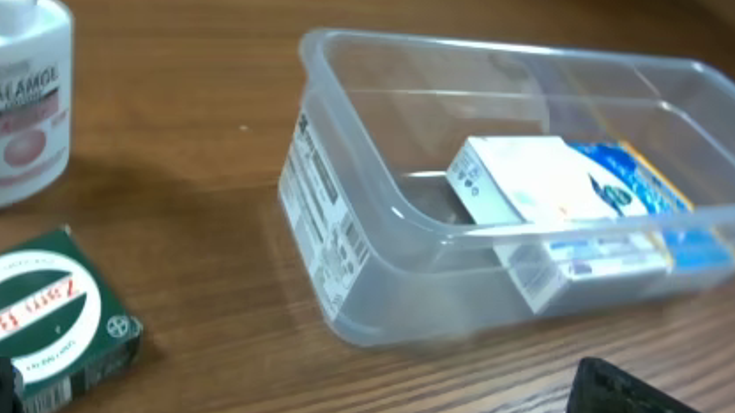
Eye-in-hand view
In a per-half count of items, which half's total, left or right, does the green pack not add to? right
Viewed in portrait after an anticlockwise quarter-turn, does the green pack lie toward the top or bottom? bottom
